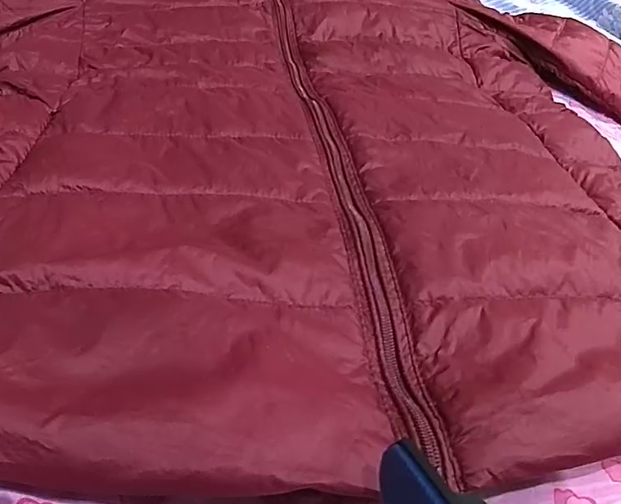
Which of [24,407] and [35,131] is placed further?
[35,131]

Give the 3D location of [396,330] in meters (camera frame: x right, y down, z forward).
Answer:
(0.034, 0.029, 0.190)

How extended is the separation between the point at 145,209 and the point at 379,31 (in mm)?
346

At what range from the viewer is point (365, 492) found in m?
0.14

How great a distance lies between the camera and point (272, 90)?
35.9 cm

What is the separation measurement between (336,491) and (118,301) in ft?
0.34

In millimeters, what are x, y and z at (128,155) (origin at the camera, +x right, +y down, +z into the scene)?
(-100, -57, 267)

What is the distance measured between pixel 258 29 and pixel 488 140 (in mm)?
254

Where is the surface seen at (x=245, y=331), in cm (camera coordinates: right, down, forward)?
(-2.3, 2.8, 17.2)

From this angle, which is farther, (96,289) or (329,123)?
(329,123)

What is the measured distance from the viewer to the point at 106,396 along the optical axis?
139 millimetres

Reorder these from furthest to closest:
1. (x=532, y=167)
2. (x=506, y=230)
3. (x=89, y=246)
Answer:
(x=532, y=167), (x=506, y=230), (x=89, y=246)

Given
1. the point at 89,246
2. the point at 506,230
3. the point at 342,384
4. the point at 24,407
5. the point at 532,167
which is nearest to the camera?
the point at 24,407

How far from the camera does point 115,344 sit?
15.7 centimetres

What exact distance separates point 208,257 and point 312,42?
321mm

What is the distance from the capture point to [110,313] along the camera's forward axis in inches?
6.62

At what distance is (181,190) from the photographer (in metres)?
0.25

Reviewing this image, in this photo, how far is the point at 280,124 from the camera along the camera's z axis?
0.31m

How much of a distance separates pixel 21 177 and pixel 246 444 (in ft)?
0.67

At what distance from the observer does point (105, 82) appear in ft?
1.17

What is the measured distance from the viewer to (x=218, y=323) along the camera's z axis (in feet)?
0.57

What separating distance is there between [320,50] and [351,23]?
6.7 centimetres

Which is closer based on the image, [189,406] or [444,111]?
[189,406]
